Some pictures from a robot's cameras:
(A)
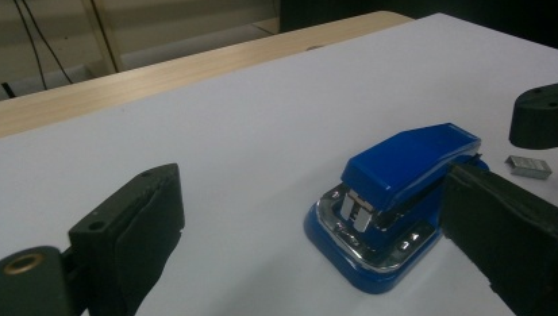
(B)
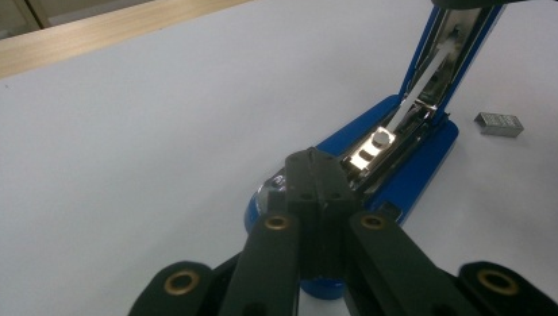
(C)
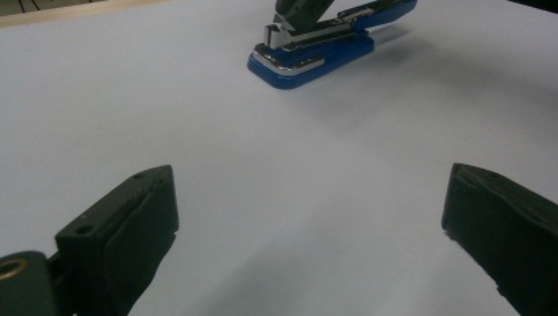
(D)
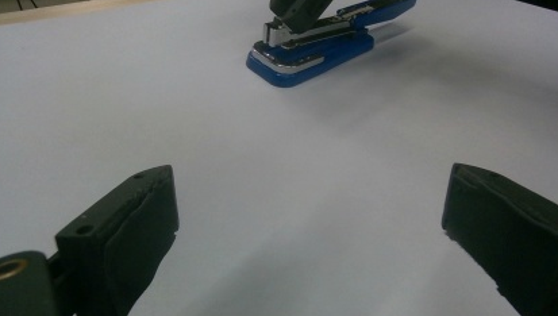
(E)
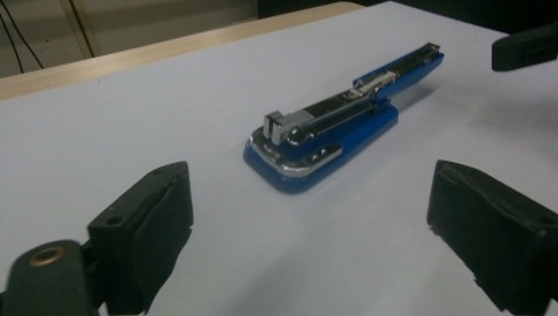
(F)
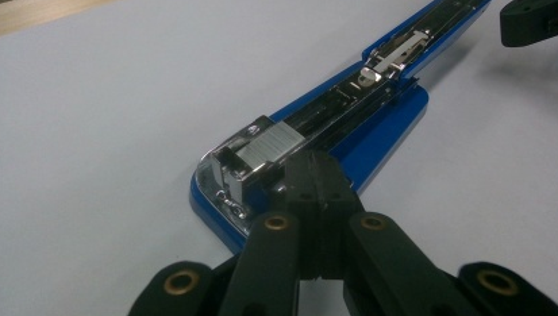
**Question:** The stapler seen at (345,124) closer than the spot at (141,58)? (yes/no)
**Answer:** Yes

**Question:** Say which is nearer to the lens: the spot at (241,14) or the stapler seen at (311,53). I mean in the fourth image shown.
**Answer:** The stapler seen at (311,53)

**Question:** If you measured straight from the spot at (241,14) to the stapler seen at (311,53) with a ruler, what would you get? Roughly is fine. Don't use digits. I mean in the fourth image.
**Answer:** One hundred thirty-six millimetres

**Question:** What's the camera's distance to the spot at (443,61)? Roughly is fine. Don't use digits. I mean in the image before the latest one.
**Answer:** Three hundred fifty millimetres

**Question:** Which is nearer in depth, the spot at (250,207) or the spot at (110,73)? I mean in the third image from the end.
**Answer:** The spot at (250,207)

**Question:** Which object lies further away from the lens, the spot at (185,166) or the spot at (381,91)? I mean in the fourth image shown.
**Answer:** The spot at (381,91)

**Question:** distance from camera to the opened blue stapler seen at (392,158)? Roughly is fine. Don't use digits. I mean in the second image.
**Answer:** One hundred thirty-five millimetres

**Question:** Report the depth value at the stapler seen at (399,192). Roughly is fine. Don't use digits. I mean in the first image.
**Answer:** One hundred nineteen millimetres

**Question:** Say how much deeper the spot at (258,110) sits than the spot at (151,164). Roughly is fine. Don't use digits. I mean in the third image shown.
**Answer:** Forty-four millimetres

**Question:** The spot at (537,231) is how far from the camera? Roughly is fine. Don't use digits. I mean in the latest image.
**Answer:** One hundred twenty-seven millimetres

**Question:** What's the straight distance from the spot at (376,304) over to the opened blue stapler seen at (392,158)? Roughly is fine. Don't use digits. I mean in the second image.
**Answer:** Eighty-four millimetres

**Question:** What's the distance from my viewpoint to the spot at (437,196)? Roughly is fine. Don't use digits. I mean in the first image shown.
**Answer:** One hundred sixty-nine millimetres

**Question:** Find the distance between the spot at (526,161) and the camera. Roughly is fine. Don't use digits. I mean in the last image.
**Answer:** One hundred fifty-one millimetres

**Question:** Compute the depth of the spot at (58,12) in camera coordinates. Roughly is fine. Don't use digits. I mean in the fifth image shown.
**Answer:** One thousand eighty-five millimetres

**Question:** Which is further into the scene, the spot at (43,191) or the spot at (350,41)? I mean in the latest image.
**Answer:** The spot at (350,41)

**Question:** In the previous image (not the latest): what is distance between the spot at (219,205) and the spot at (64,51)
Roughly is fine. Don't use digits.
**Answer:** One thousand three hundred forty-five millimetres

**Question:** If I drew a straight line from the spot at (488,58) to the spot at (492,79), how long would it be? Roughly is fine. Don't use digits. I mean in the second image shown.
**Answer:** Thirty-three millimetres

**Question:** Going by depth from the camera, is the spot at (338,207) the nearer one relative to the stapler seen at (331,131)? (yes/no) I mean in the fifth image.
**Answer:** Yes

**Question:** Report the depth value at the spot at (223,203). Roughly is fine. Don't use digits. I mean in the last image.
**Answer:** One hundred nine millimetres

